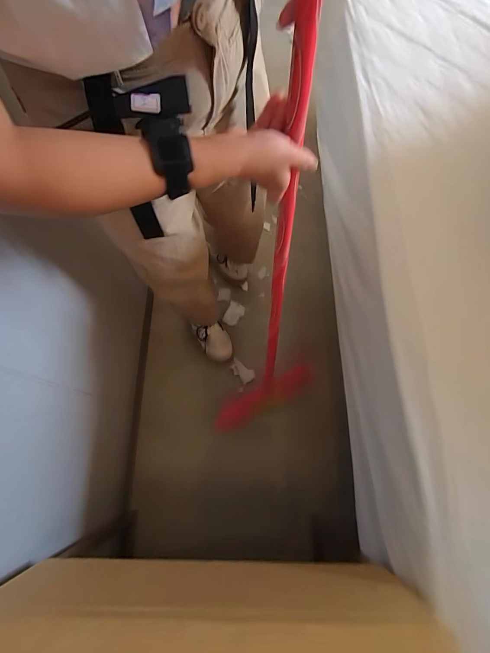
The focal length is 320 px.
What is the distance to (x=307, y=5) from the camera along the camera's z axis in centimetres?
27.7

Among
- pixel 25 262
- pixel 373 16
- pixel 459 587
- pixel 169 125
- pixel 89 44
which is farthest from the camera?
pixel 373 16

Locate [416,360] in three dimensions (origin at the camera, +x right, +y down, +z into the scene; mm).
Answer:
(278, 56, 522)

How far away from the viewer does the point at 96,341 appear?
774 mm

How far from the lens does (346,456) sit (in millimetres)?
994

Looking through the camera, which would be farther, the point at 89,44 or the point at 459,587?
the point at 459,587

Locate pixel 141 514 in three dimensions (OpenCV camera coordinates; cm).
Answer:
(-30.0, 54.6, 93.6)

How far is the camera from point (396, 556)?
503 millimetres

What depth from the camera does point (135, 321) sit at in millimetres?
998

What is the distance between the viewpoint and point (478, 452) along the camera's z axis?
48.3 centimetres

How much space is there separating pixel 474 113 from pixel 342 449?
3.009 ft

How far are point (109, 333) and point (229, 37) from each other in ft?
2.242

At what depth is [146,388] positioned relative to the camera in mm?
1072

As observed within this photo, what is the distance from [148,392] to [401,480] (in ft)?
2.622

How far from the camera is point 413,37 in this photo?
78.2 centimetres

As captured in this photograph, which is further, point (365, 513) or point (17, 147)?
point (365, 513)

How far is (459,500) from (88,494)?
72.3 cm

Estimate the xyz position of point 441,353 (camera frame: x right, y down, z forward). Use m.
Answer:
(0.330, 0.046, 0.540)

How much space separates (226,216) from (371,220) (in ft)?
0.976

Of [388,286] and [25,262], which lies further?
[388,286]

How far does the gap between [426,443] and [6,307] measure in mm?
641

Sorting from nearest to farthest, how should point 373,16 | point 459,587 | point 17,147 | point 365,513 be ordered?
1. point 17,147
2. point 459,587
3. point 365,513
4. point 373,16

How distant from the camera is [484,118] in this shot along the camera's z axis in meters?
0.670
